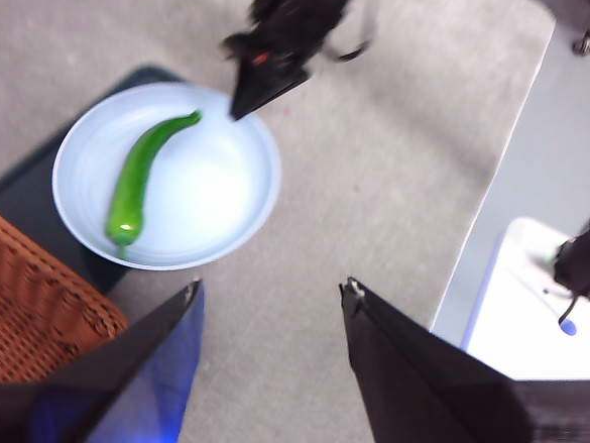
<question>Tell me, which is farther from the gripper's fingertips: the pepper at <124, 223> or the plate at <214, 178>?
(A) the plate
(B) the pepper</question>
<answer>A</answer>
<question>In the wrist camera's frame, what's the left/right, up/down and forward/back translation from the brown wicker basket at <21, 316> to the pepper at <124, 223>?
(A) 77 millimeters right, then 76 millimeters down, then 26 millimeters forward
(B) 77 millimeters left, then 76 millimeters down, then 26 millimeters forward
(C) 77 millimeters left, then 76 millimeters up, then 26 millimeters forward
(D) 77 millimeters right, then 76 millimeters up, then 26 millimeters forward</question>
<answer>D</answer>
